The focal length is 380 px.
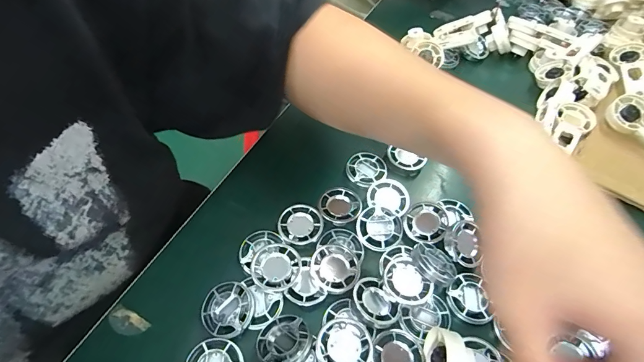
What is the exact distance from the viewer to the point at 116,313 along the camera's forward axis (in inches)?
11.03

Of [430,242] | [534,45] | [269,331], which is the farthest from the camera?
[534,45]

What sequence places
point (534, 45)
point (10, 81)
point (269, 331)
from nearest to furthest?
point (10, 81) → point (269, 331) → point (534, 45)

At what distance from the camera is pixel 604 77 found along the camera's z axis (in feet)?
1.444

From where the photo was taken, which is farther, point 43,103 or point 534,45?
point 534,45

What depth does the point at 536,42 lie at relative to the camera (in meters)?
0.491

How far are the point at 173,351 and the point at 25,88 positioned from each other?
19.0cm

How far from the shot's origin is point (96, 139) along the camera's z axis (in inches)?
10.28

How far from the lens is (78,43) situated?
204mm

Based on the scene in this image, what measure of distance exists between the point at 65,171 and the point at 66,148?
0.016m

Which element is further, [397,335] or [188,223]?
[188,223]

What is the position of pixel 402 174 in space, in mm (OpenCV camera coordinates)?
(81, -6, 379)

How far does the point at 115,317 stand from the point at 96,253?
0.062 metres

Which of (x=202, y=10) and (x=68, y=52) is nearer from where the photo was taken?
(x=68, y=52)

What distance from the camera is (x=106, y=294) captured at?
32.7 cm

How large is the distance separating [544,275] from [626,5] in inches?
22.84

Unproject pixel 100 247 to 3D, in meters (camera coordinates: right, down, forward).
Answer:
(-0.182, 0.054, 0.312)

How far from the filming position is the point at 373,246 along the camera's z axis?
32.0 centimetres

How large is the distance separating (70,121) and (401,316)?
0.865ft

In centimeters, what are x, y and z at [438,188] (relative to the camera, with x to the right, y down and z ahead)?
(11.4, 0.8, 37.3)

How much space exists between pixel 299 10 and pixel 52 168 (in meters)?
0.202

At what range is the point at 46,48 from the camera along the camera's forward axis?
19.5 centimetres

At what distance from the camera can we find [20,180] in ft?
0.753
